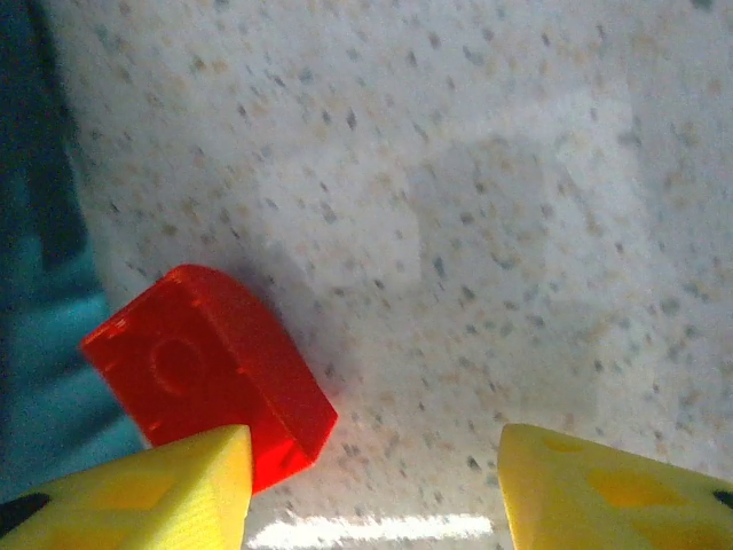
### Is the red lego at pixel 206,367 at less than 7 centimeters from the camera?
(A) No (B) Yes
A

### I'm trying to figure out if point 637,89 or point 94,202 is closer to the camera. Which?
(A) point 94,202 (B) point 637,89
B

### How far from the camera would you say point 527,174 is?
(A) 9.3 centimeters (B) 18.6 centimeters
A

